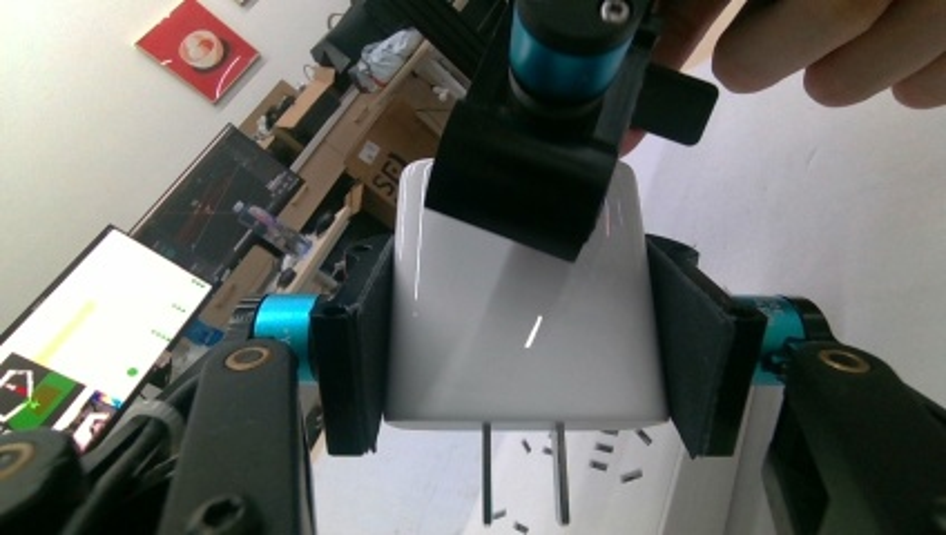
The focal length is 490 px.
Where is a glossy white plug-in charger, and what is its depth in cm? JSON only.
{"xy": [523, 331], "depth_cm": 7.5}
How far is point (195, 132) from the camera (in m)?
2.712
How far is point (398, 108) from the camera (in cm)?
269.1
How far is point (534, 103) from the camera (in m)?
0.088
